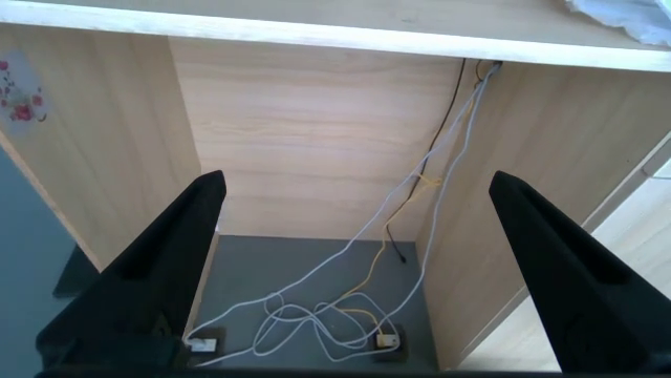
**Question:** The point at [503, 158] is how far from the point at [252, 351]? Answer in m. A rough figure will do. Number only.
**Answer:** 0.85

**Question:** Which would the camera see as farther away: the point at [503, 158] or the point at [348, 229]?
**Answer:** point at [348, 229]

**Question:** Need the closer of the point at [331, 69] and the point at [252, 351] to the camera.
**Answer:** point at [331, 69]

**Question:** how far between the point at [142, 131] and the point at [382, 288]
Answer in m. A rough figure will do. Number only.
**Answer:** 0.84

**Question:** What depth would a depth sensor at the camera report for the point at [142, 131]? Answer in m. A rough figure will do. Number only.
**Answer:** 0.69

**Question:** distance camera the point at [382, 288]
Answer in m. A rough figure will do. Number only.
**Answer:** 1.20

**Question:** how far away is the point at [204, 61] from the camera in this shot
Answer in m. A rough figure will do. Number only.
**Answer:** 0.81

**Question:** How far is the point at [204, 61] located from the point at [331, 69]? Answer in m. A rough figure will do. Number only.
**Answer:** 0.29

